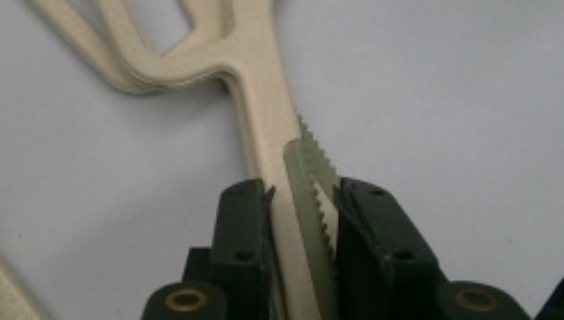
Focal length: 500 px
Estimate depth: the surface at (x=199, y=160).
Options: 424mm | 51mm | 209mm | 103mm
103mm

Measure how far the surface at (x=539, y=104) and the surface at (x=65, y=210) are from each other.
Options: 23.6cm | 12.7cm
12.7cm

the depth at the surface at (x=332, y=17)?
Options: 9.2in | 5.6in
5.6in

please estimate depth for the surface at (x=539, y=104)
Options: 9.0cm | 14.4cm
14.4cm

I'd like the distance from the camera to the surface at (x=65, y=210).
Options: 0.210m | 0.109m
0.109m

